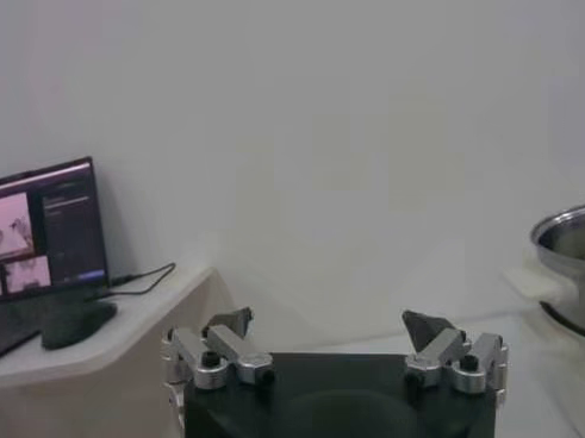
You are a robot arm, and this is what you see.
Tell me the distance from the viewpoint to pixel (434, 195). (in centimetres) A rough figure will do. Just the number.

69

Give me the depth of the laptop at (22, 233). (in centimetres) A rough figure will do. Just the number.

80

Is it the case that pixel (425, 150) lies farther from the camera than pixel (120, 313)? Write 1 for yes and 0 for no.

1

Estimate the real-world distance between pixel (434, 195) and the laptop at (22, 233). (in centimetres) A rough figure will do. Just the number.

80

